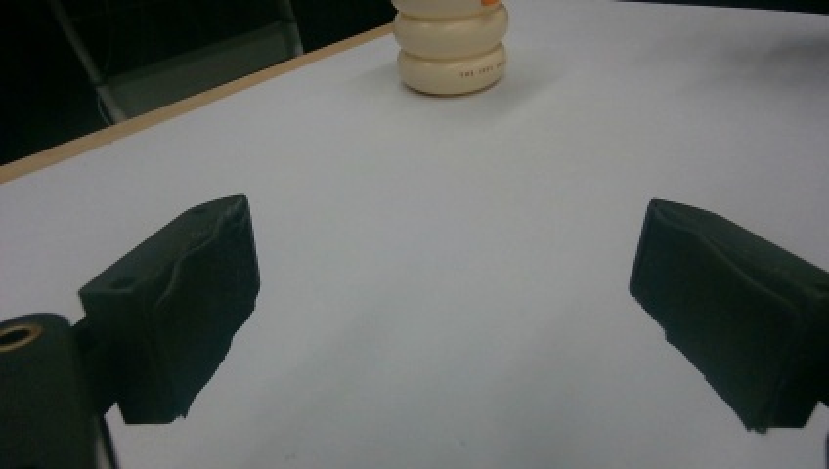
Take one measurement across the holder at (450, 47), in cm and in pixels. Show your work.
Actual span ~ 9.3 cm
Opposite edges: (399, 47), (503, 47)
Span in pixels = 503 - 399 = 104 px
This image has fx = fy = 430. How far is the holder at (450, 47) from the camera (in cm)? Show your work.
Distance from the camera = focal length * actual span / span in pixels = 430 * 9.3 / 104 = 38.5 cm
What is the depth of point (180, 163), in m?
0.339
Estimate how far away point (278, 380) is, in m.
0.179
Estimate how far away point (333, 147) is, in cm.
33.6
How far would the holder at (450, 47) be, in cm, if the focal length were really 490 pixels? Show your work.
Distance from the camera = focal length * actual span / span in pixels = 490 * 9.3 / 104 = 43.8 cm
